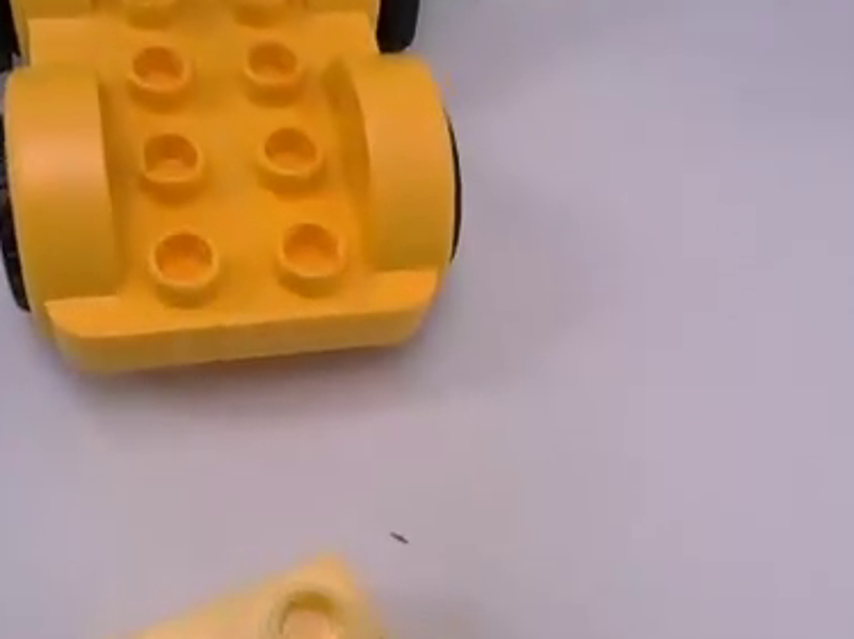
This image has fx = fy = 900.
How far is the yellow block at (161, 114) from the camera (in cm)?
11.4
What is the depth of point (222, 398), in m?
0.13
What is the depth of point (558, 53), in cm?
16.8
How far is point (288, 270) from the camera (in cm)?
11.3
